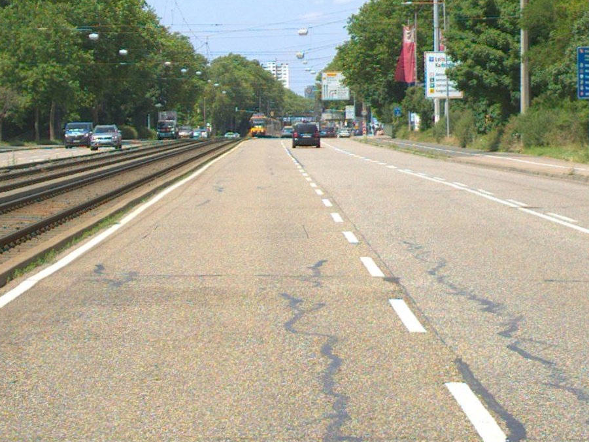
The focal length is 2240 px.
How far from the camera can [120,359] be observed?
1424cm

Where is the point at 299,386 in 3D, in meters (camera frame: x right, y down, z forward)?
(0.03, 0.94, 12.92)

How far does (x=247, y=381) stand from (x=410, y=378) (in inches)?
38.5

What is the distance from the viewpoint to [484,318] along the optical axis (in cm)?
1730

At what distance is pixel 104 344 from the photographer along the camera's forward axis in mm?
15216

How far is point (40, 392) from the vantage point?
495 inches

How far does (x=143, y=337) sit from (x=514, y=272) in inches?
290

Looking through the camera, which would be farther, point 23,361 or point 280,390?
point 23,361

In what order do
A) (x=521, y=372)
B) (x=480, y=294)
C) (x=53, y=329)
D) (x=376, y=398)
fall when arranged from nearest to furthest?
(x=376, y=398) → (x=521, y=372) → (x=53, y=329) → (x=480, y=294)

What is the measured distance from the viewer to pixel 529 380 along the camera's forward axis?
13.2 metres

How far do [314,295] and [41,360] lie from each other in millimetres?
5485

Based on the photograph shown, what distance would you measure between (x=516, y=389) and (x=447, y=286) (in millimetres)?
7525

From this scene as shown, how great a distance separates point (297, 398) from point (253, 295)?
274 inches

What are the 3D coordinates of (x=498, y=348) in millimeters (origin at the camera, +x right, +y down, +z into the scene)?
(1375, 850, 15126)

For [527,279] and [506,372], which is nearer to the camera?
[506,372]

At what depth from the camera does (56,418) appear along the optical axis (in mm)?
11525

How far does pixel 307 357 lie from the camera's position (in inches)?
570

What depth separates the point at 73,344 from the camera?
15.2m

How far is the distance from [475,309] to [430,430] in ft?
23.7

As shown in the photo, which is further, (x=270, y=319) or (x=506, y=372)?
(x=270, y=319)

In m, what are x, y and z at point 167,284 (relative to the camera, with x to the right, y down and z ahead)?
(-1.18, 0.58, 20.74)

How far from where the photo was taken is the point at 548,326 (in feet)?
54.7

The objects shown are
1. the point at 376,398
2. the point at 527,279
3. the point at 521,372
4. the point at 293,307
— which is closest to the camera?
the point at 376,398
